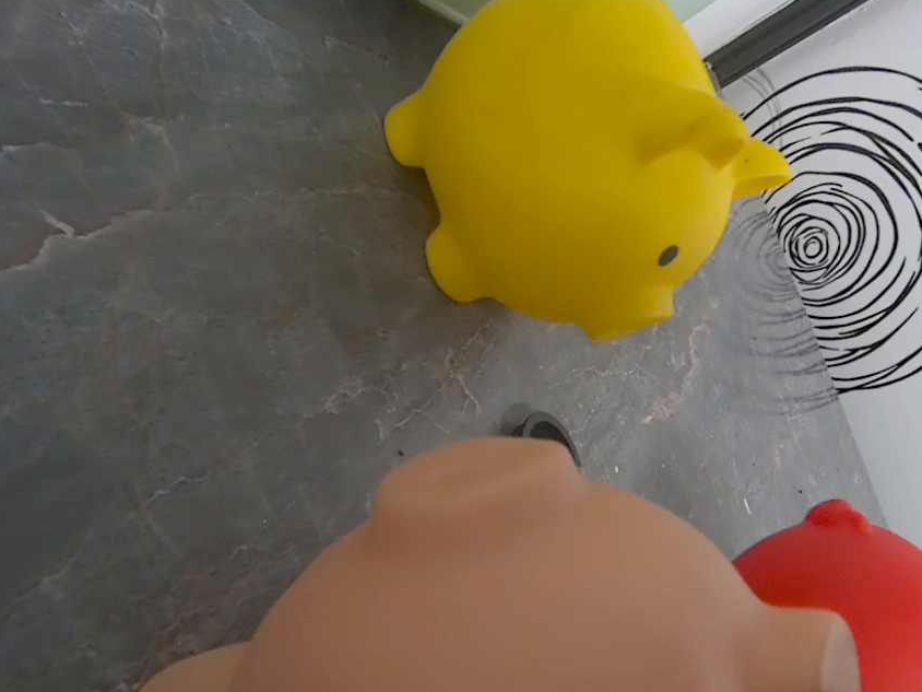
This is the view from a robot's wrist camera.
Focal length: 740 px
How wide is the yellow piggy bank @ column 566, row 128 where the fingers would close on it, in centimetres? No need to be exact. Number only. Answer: 11
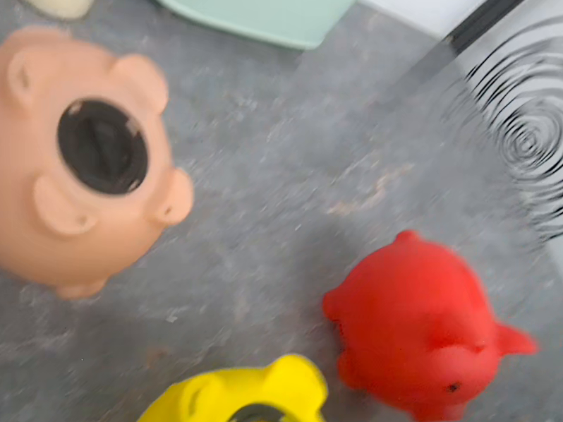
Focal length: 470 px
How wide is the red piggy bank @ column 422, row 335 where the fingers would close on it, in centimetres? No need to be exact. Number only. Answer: 11
